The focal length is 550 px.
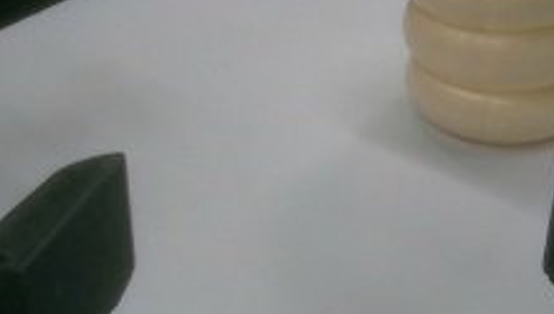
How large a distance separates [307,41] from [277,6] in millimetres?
74

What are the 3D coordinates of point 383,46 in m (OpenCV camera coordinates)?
(0.074, -0.076, 0.378)

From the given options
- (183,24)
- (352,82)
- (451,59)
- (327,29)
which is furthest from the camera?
(183,24)

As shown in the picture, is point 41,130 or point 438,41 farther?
point 41,130

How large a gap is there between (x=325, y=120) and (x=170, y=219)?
107mm

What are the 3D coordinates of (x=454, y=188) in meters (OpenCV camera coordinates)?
(0.086, 0.015, 0.265)

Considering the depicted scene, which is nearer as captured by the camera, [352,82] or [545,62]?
[545,62]

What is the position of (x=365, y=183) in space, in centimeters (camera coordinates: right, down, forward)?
(4.5, 1.3, 28.0)

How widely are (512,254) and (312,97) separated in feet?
0.52

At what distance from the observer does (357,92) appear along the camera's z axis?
1.121 ft

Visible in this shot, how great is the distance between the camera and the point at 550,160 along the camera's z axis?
0.877 feet

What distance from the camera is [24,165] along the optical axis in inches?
13.69

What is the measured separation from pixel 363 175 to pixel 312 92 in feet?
0.28

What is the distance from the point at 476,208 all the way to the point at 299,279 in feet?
0.29

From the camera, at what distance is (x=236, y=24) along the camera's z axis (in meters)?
0.45

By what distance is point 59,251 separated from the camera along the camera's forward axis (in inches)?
2.82

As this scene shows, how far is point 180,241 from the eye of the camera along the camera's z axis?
274 millimetres

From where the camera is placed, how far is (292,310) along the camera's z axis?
0.759 feet

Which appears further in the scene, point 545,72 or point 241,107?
point 241,107

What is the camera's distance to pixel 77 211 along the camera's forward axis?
0.251 ft

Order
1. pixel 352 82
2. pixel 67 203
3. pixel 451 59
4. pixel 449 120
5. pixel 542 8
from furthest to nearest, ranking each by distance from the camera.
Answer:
pixel 352 82 → pixel 449 120 → pixel 451 59 → pixel 542 8 → pixel 67 203

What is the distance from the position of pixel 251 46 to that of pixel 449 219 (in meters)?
0.22

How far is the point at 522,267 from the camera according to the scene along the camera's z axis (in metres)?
0.23
